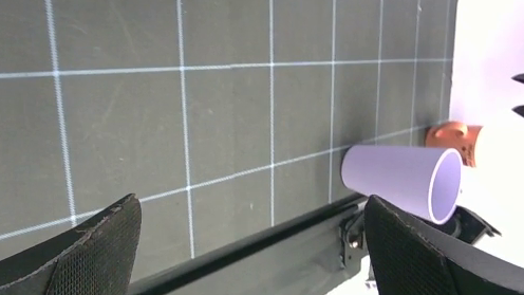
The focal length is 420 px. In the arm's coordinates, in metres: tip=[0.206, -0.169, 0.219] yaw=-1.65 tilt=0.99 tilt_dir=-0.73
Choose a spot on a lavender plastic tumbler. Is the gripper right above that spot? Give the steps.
Lavender plastic tumbler: at (418, 179)
Where the gripper would land: (58, 143)
Offset right in the image ≈ 0.336 m
Offset up in the image ≈ -0.059 m
Image right, in the arm's axes = (cos(yaw), sin(yaw)) = (cos(-1.65), sin(-1.65)) = (-0.079, -0.997)
Image up, in the arm's axes = (-sin(yaw), cos(yaw)) = (0.997, -0.079)
Move = offset right * image right + offset up * image up = 0.336 * (-0.079, -0.997) + (-0.059) * (0.997, -0.079) = (-0.085, -0.330) m
Target = tip + move = (0.206, -0.169) + (-0.085, -0.330) = (0.121, -0.499) m
Distance to move = sqrt((-0.085)^2 + (-0.330)^2) = 0.341 m
Lined up (within 0.02 m)? 0.341 >= 0.02, so no
